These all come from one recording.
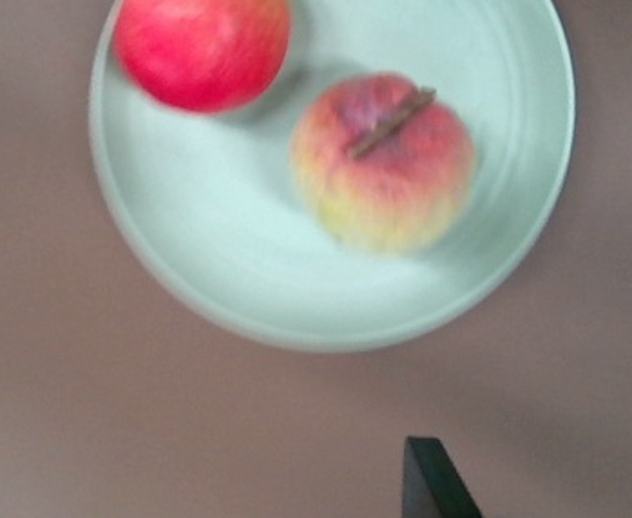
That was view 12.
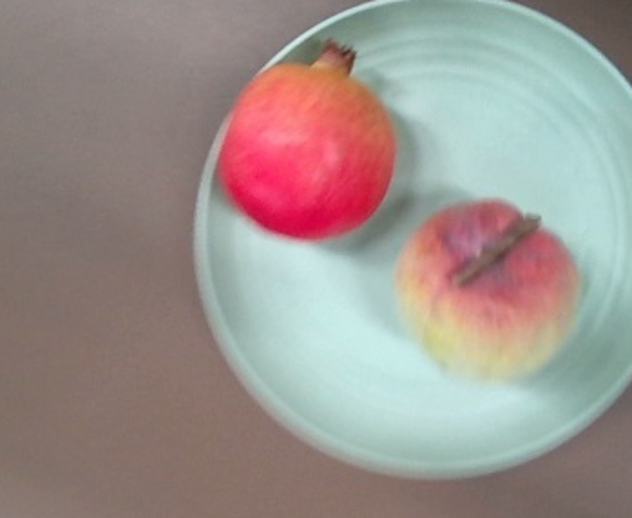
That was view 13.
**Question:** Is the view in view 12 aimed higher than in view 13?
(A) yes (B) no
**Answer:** (B) no

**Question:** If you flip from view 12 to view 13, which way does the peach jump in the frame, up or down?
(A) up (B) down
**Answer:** (B) down

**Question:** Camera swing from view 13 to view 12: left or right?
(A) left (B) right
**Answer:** (B) right

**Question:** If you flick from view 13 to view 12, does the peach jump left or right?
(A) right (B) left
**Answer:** (B) left

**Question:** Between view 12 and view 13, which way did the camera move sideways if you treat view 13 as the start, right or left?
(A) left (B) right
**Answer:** (B) right

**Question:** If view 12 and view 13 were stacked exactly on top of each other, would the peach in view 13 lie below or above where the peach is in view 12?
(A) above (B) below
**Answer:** (B) below

